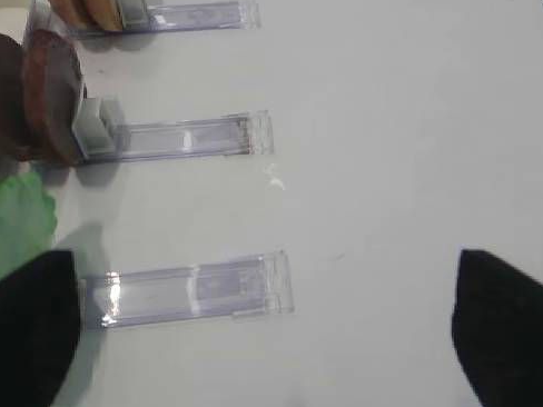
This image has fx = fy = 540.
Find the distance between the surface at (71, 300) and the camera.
0.100 m

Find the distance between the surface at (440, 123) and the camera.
0.422 m

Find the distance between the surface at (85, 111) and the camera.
0.374 m

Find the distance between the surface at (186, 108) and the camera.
0.433 m

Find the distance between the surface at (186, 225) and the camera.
0.373 m

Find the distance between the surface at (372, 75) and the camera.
0.453 m

